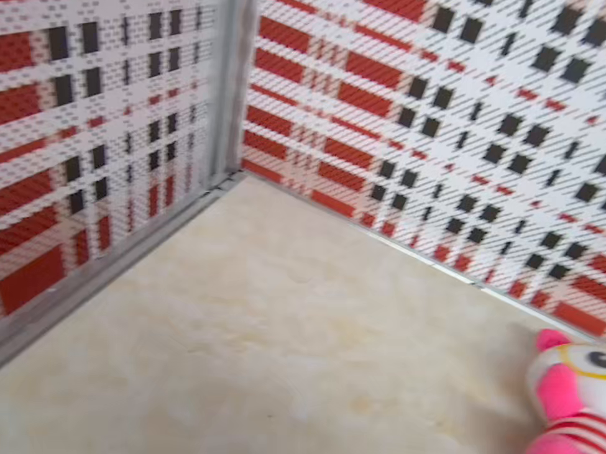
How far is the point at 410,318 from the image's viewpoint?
0.444 meters

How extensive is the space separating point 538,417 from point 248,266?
31.7 cm

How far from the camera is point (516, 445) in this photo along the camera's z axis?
1.137ft

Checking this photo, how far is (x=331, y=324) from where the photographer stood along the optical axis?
16.18 inches

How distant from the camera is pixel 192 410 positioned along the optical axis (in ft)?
1.014

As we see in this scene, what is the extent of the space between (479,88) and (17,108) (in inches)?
17.31

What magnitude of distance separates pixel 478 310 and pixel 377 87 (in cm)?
27.6

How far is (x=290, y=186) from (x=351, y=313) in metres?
0.250

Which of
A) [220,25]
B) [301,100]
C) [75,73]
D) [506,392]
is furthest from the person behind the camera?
[301,100]

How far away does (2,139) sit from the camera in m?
0.326

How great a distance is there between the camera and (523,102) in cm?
46.4

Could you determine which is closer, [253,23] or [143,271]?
[143,271]

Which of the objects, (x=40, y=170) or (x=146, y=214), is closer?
(x=40, y=170)

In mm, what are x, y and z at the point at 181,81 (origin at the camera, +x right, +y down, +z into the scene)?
(-139, -154, 501)

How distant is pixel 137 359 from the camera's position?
1.093 feet

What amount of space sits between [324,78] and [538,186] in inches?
11.18

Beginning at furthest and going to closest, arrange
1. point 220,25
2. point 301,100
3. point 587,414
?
point 301,100 > point 220,25 > point 587,414

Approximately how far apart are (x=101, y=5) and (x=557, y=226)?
20.68 inches

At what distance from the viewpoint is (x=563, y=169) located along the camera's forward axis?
477 millimetres

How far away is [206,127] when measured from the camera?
1.912 ft

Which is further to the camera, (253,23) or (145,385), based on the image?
(253,23)

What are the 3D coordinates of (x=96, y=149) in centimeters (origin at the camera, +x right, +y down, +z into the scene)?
(-20.0, -6.8, 42.0)

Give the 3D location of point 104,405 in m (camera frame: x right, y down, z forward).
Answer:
(-0.144, 0.122, 0.298)
